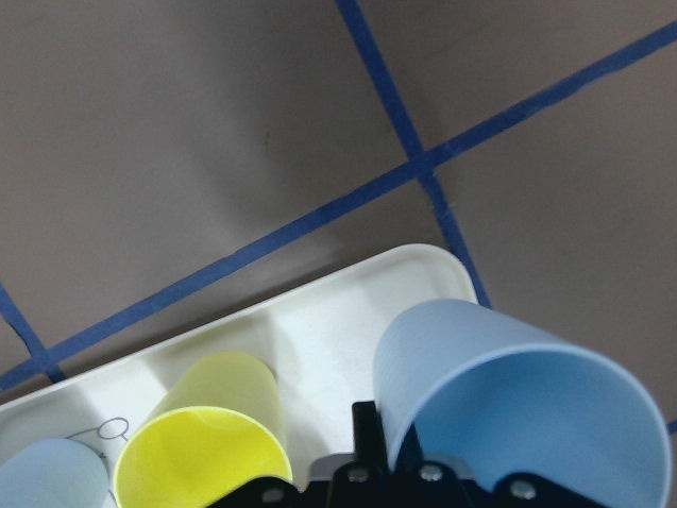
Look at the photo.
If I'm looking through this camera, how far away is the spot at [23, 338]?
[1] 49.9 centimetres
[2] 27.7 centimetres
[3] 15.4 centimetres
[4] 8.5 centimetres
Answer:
[2] 27.7 centimetres
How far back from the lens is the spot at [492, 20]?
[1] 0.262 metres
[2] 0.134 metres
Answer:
[1] 0.262 metres
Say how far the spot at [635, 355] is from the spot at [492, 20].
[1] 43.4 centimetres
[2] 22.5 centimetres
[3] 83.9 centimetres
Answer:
[2] 22.5 centimetres
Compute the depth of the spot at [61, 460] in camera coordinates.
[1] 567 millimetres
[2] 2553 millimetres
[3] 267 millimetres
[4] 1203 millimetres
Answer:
[3] 267 millimetres
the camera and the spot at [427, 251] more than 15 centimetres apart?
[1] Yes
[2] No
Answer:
[1] Yes
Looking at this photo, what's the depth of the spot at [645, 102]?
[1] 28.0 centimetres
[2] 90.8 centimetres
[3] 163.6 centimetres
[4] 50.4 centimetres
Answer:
[1] 28.0 centimetres
